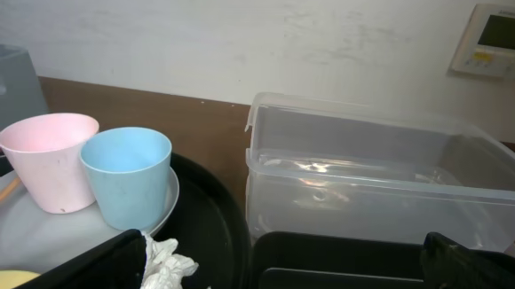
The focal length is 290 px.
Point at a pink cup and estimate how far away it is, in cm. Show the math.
Location: (42, 141)
Endpoints: (49, 114), (49, 212)
Apparent span = 212 - 114 = 98 px
True span ≈ 9.9 cm
Distance from the camera = focal length · true span / apparent span = 290 · 9.9 / 98 = 29.3 cm
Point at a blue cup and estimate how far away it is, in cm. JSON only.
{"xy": [127, 153], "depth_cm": 29.8}
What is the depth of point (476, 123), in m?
0.645
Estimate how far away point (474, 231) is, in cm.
30.2
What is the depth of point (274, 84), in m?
0.606
